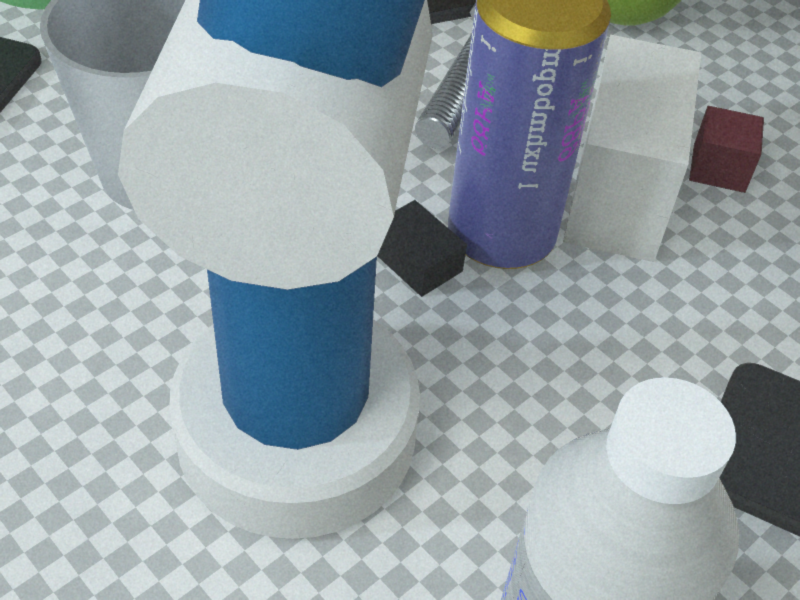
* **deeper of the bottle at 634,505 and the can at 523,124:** the can
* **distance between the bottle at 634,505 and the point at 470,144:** 8.7 inches
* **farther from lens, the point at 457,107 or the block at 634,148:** the point at 457,107
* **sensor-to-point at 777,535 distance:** 17.0 inches
